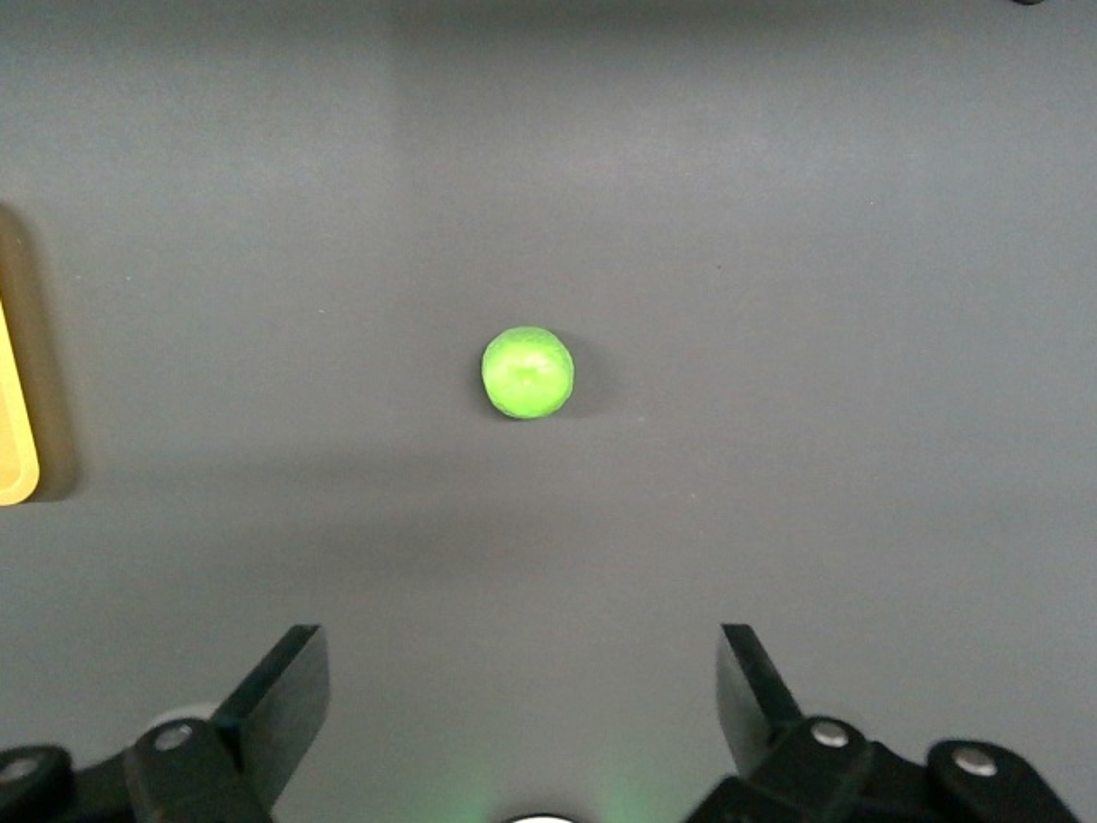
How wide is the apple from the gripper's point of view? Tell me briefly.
roughly 3.0in
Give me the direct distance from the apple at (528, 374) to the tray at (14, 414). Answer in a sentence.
I get 17.8in.
